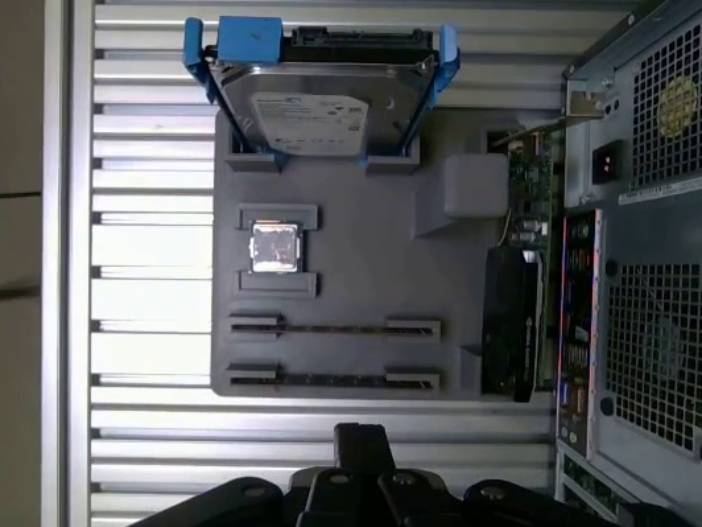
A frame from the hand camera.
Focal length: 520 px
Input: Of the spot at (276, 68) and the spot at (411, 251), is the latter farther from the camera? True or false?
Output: True.
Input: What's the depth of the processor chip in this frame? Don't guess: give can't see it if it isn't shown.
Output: About 0.356 m.
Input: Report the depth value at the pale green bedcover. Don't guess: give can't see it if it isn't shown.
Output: can't see it
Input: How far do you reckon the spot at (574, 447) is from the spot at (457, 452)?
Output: About 0.079 m.
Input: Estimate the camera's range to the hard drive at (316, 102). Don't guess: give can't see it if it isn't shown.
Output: About 0.261 m.
